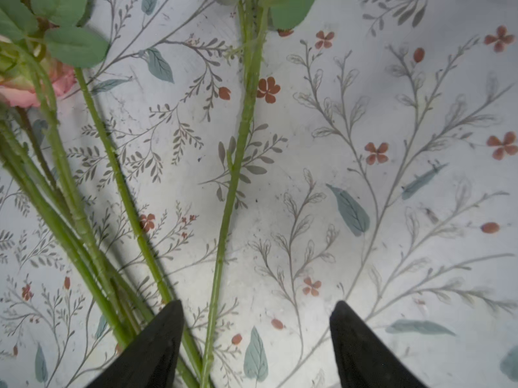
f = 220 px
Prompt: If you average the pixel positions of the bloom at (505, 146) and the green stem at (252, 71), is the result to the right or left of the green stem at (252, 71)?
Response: Right

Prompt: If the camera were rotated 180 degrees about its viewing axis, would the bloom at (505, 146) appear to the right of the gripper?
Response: No

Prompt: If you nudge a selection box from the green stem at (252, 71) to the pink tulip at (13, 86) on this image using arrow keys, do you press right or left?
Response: Left

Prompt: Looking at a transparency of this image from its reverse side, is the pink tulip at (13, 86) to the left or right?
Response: Right

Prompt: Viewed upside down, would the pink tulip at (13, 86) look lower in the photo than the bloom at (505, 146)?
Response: Yes

